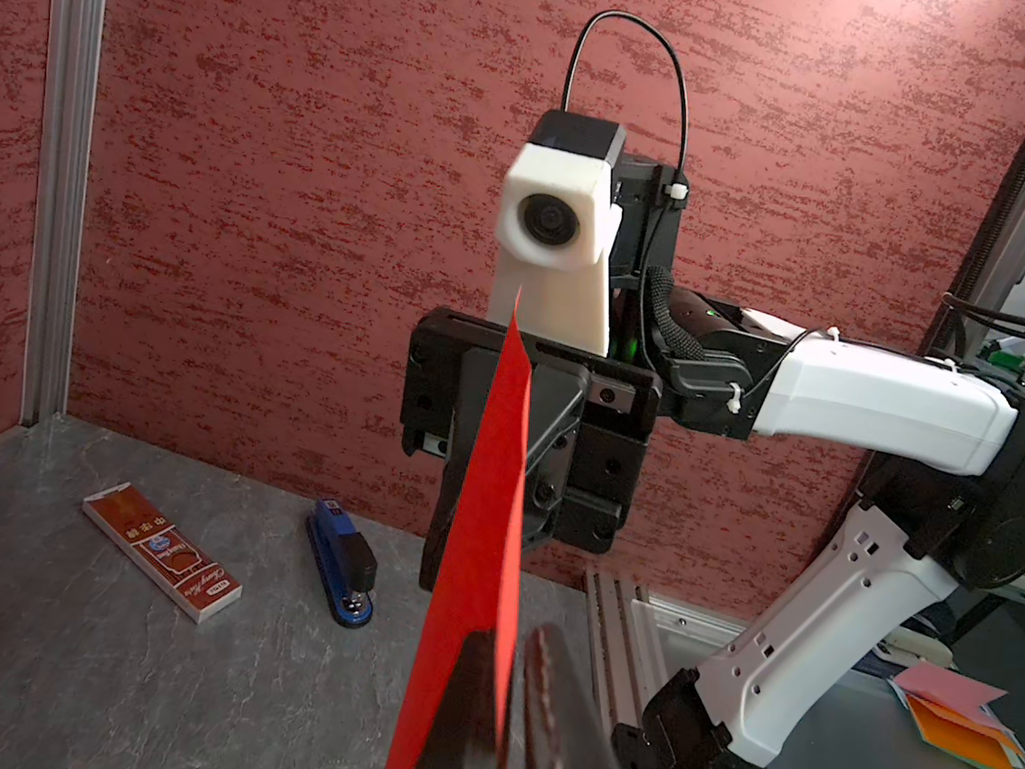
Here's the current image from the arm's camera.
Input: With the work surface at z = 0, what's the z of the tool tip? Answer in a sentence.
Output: To bring its tips level with the work surface, the hand must descend 42.8 centimeters.
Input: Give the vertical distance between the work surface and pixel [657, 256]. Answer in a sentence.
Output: Measured up from the work surface, pixel [657, 256] is at 46.1 centimeters.
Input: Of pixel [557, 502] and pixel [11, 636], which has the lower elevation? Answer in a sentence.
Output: Of pixel [557, 502] and pixel [11, 636], pixel [11, 636] is lower.
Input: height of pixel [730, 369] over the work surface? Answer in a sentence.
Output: Measured up from the work surface, pixel [730, 369] is at 42.2 centimeters.
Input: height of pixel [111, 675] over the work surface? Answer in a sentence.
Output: Relative to the work surface, the height of pixel [111, 675] is 0.0 centimeters.
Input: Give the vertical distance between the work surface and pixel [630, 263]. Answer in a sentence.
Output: Pixel [630, 263] is 45.5 centimeters above the work surface.
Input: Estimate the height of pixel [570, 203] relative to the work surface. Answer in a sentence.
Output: Pixel [570, 203] is 48.2 centimeters above the work surface.
